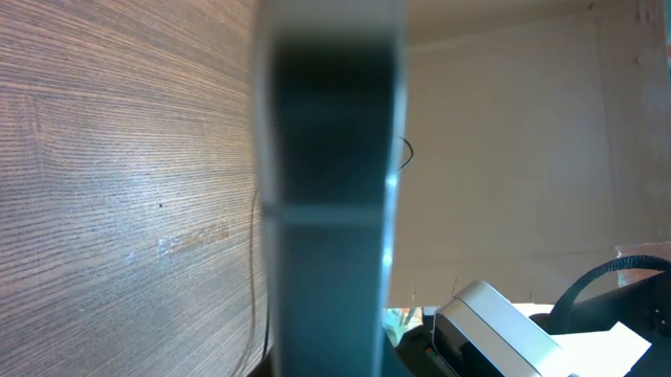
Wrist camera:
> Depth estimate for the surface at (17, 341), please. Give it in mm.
151 millimetres
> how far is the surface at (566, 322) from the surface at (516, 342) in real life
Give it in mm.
94 millimetres
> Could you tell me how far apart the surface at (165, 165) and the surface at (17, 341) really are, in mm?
129 millimetres
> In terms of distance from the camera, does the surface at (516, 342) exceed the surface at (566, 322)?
nope
